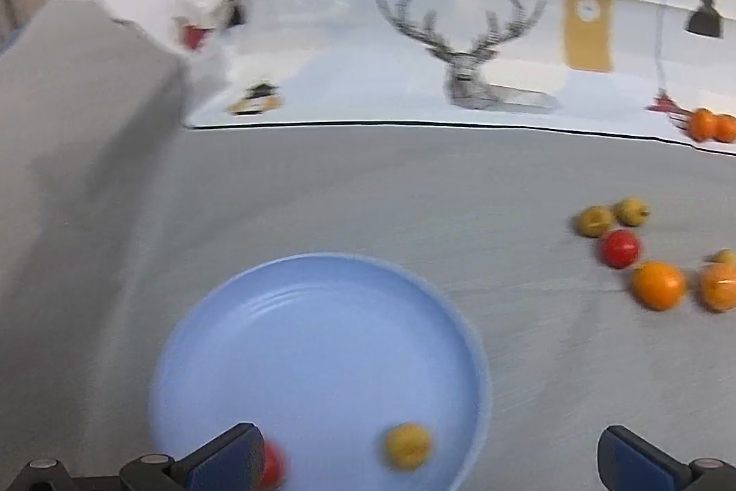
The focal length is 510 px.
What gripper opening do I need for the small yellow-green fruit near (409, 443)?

I'd estimate 2.6 centimetres.

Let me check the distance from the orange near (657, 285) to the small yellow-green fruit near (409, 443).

21.8 centimetres or so.

